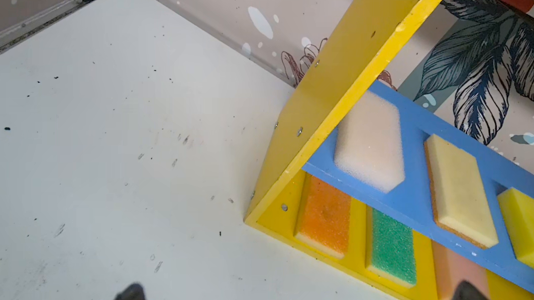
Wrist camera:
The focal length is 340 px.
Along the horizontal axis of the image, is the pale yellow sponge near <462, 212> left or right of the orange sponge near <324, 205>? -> Right.
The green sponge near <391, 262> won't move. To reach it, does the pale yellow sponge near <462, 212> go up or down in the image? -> Down.
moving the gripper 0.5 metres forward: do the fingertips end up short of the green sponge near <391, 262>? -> No.
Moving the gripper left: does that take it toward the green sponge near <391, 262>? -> No.
